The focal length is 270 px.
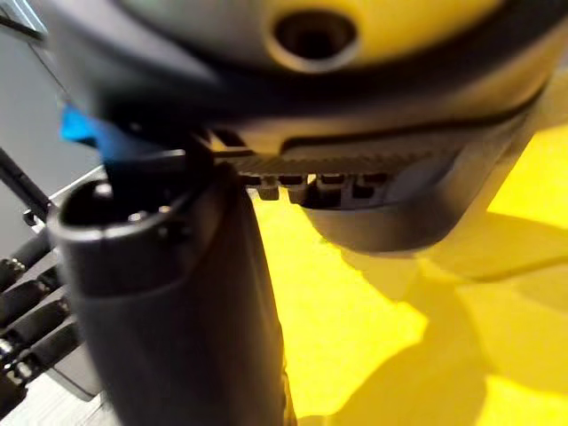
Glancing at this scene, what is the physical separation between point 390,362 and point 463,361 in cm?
3.0

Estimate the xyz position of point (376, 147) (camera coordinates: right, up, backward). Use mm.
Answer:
(20, 16, -61)

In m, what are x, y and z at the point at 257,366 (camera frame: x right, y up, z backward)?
(-0.007, -0.036, -0.064)

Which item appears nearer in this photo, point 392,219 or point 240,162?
point 240,162

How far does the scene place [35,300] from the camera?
19.6cm

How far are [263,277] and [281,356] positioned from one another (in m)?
0.028

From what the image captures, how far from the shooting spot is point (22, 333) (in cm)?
18.2

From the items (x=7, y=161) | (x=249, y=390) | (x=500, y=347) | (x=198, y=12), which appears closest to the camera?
(x=198, y=12)

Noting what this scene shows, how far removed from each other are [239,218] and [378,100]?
3.7cm

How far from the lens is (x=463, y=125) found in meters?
0.058

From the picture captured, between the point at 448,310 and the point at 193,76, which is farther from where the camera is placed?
the point at 448,310

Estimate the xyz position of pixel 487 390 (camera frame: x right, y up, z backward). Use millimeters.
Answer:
(77, -67, -103)

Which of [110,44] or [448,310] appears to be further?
[448,310]

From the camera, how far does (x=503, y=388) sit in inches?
4.00

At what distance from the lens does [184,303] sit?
0.161 feet

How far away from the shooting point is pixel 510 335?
114 mm

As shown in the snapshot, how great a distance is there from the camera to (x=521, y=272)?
0.130 m

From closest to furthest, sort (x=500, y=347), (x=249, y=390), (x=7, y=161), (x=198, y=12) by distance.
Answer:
(x=198, y=12)
(x=249, y=390)
(x=500, y=347)
(x=7, y=161)

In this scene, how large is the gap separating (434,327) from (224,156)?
4.95 inches

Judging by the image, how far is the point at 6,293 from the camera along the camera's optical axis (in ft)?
0.613

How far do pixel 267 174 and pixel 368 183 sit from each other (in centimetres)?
3.6

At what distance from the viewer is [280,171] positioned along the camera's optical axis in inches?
2.67

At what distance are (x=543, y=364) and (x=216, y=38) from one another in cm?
15.2
